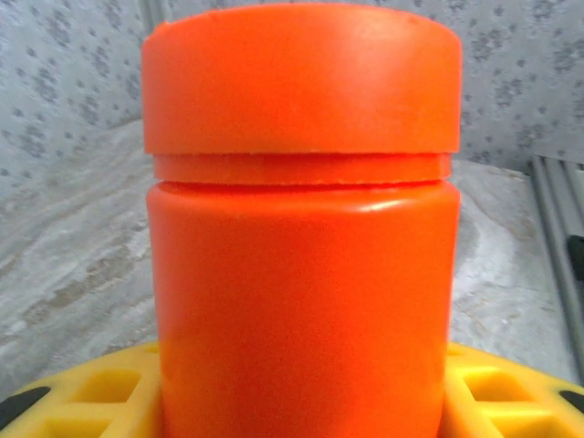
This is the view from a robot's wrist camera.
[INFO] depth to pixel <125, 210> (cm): 47.7
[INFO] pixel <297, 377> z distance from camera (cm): 4.7
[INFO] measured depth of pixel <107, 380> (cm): 6.8
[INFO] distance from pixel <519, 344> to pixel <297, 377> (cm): 38.7
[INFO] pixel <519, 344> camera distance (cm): 34.9
